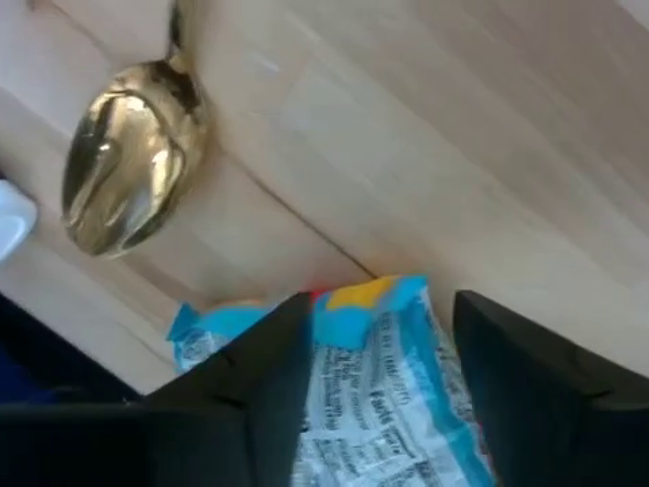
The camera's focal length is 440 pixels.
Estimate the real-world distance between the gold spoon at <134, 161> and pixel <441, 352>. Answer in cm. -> ~9.8 centimeters
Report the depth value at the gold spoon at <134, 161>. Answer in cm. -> ~12.7 centimeters
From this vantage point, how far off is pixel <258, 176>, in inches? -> ~5.4 inches
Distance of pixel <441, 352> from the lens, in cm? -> ~10.8 centimeters
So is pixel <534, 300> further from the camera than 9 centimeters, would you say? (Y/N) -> Y
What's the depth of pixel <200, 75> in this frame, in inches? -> ~5.0 inches
